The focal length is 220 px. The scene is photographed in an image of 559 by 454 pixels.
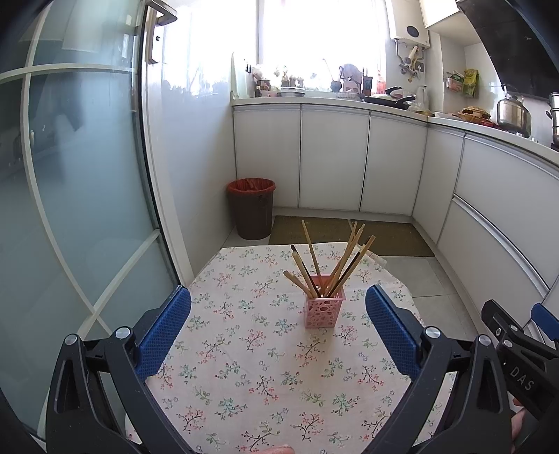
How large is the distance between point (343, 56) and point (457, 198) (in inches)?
57.65

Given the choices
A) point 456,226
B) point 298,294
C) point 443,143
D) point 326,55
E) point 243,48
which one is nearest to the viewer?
point 298,294

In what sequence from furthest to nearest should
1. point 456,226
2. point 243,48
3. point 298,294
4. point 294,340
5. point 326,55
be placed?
point 326,55
point 243,48
point 456,226
point 298,294
point 294,340

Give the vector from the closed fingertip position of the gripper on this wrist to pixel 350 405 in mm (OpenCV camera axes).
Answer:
(127, 283, 139)

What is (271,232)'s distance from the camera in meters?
1.290

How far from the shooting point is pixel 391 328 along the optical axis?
8.0 cm

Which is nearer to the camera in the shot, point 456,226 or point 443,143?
point 456,226

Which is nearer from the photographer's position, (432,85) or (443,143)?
(443,143)

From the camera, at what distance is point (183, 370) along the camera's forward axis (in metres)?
0.329

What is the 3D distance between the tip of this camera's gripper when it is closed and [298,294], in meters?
0.423

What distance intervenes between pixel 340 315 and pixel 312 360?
13.7 centimetres

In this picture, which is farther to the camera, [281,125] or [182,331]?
[281,125]

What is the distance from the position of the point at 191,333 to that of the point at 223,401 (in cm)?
17.8

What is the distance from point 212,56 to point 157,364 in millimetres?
1136

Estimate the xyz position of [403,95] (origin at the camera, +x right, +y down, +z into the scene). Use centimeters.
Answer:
(91.6, -97.7, 116.7)

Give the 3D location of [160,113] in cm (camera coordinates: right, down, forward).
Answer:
(-26.7, -25.7, 37.9)

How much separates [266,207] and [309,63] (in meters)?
1.322

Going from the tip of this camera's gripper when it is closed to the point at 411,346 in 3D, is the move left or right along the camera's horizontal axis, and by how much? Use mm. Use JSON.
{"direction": "right", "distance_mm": 51}

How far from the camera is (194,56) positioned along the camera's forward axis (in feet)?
1.984

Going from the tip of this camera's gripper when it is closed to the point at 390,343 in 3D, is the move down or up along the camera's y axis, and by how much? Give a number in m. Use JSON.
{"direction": "down", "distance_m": 0.018}

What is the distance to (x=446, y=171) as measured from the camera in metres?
0.866

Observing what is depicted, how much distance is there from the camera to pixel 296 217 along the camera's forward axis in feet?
4.752

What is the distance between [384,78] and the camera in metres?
1.301

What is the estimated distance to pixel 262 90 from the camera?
4.811 ft

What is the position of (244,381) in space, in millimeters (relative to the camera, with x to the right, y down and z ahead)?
(-66, 287, 324)

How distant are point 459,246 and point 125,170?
1.259m

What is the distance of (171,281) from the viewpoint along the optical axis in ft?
1.702
